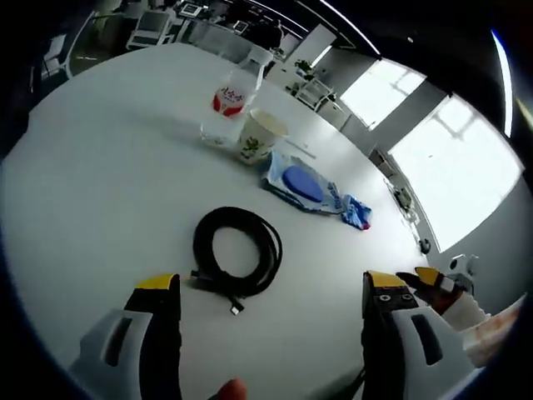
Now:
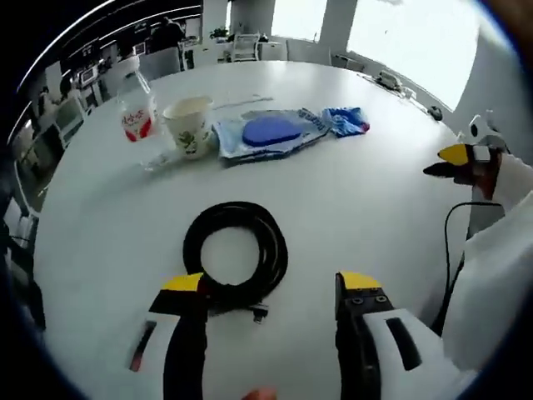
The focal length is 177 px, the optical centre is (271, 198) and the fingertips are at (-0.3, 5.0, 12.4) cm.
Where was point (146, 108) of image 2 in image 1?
[246, 99]
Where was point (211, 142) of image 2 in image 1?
[263, 160]
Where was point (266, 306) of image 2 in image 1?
[244, 304]
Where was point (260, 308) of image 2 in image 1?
[239, 303]
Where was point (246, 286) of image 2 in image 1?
[236, 280]
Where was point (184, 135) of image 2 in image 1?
[252, 141]
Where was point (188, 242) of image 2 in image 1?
[206, 222]
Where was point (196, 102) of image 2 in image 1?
[275, 124]
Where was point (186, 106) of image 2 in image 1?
[266, 119]
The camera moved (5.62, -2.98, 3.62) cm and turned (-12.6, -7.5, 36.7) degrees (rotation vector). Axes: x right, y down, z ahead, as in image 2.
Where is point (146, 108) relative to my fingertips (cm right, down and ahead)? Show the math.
Same point in image 1: (246, 99)
Lens distortion: too large to triangulate
Depth ≈ 15.7 cm
Right of the camera ≈ -15.5 cm
Down from the camera ≈ -11.1 cm
From the fingertips = (right, down, depth) - fingertips = (-15.5, -11.1, 15.7) - (-0.3, 5.0, 12.4) = (-15.2, -16.1, 3.3) cm
Would the fingertips close on that exact spot? no
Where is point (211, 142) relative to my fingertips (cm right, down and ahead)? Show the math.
Same point in image 1: (263, 160)
Lens distortion: too large to triangulate
Depth ≈ 25.3 cm
Right of the camera ≈ -9.4 cm
Down from the camera ≈ -8.7 cm
From the fingertips = (right, down, depth) - fingertips = (-9.4, -8.7, 25.3) - (-0.3, 5.0, 12.4) = (-9.1, -13.7, 12.9) cm
Would the fingertips close on that exact spot? no
